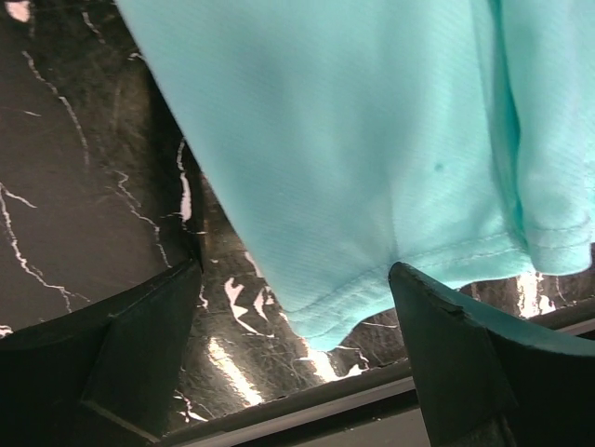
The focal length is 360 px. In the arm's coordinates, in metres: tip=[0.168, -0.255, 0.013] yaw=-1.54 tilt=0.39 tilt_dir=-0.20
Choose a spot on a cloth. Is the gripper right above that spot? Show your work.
Cloth: at (366, 135)
Where the gripper would land: (294, 273)
Error right in the picture ≈ 0.024 m
Error up in the picture ≈ 0.057 m
Picture right, in the arm's axes = (cos(yaw), sin(yaw)) = (cos(-1.54), sin(-1.54)) = (0.031, -1.000)
Picture up, in the arm's axes = (-sin(yaw), cos(yaw)) = (1.000, 0.031)
Move = error right * picture right + error up * picture up = 0.024 * (0.031, -1.000) + 0.057 * (1.000, 0.031) = (0.058, -0.022) m
Goal = tip + move = (0.168, -0.255) + (0.058, -0.022) = (0.226, -0.277) m
Distance to move = sqrt(0.058^2 + (-0.022)^2) = 0.062 m
Lined up (within 0.02 m)? 0.062 >= 0.02, so no
